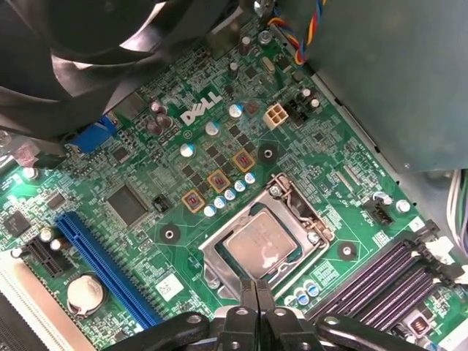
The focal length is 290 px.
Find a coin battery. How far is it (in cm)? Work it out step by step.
Pixel: (86, 292)
Edge pixels: (68, 309), (100, 282)
Span in the image = sqrt((100 - 68)**2 + (309 - 282)**2) = 42 px
Physical span ~ 2.2 cm
Depth = focal length * physical span / span in the image = 290 * 2.2 / 42 = 15.2 cm
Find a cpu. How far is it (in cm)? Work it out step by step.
Pixel: (261, 247)
Edge pixels: (239, 263), (282, 227)
Span in the image = sqrt((282 - 239)**2 + (263 - 227)**2) = 56 px
Physical span ~ 3.2 cm
Depth = focal length * physical span / span in the image = 290 * 3.2 / 56 = 16.6 cm
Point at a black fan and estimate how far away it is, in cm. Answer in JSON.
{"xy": [110, 44], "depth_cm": 8.5}
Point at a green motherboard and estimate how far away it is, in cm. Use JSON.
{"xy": [146, 167], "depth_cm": 16.5}
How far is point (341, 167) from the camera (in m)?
0.170
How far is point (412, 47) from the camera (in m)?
0.110
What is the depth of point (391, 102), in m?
0.140
